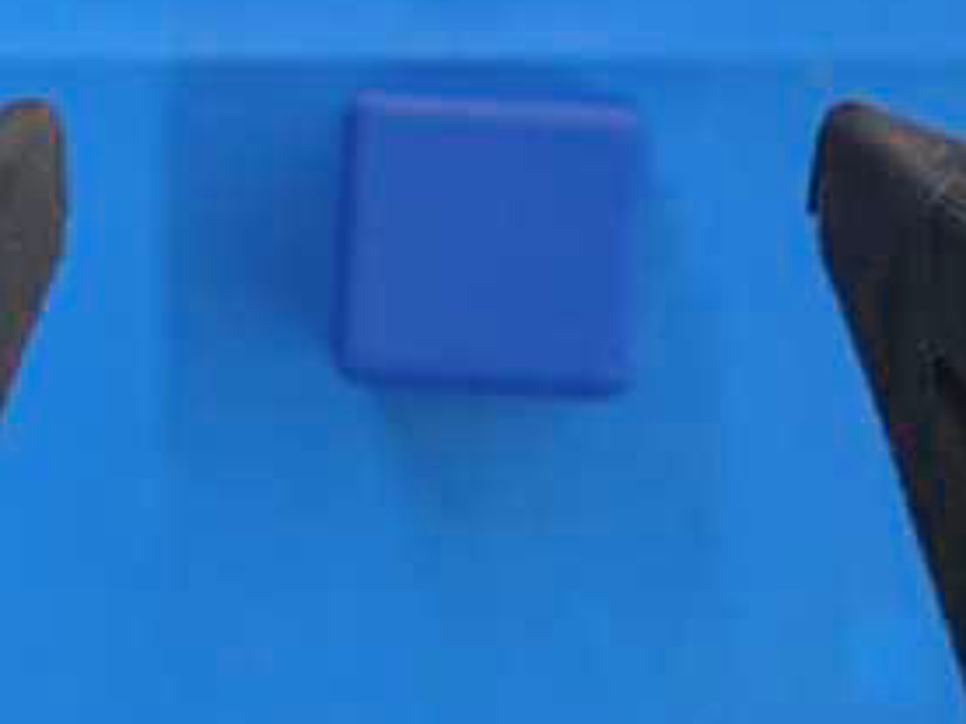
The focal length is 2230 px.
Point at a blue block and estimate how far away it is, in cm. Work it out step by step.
Location: (491, 208)
Edges: (480, 390), (496, 100)
Span in the image = √((496 − 480)² + (390 − 100)²) = 290 px
Actual span ≈ 3.9 cm
Depth = focal length × actual span ÷ span in the image = 2230 × 3.9 ÷ 290 = 30.0 cm
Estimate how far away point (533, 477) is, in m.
0.338
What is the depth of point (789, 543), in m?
0.336
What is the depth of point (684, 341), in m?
0.339
